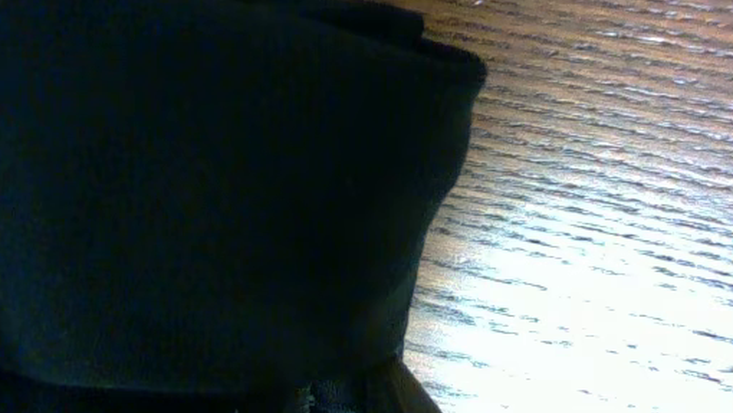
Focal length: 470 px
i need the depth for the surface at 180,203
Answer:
8 cm
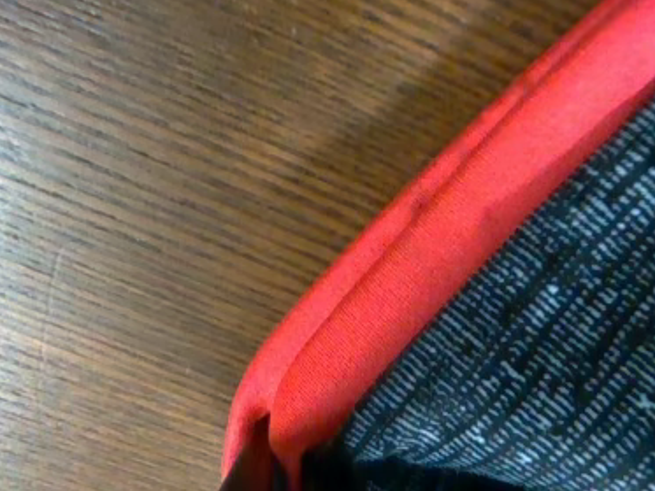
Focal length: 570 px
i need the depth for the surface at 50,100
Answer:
7 cm
